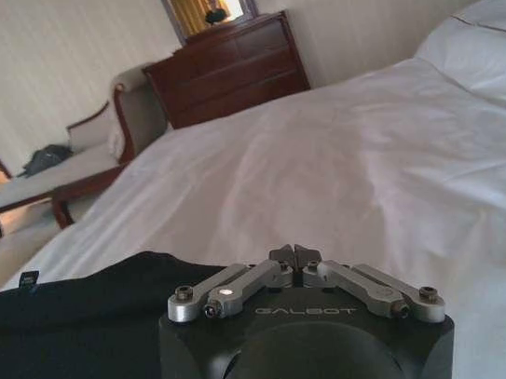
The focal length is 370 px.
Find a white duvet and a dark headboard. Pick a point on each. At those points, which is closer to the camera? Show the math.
White duvet: pixel (396, 169), depth ~ 55.4 cm
Dark headboard: pixel (243, 66), depth ~ 266.1 cm
Comparison: 55.4 < 266.1
Answer: white duvet
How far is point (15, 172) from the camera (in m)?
3.75
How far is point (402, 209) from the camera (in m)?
0.47
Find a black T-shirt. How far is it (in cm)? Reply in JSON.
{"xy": [216, 16], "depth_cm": 294.3}
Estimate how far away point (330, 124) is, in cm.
86.3
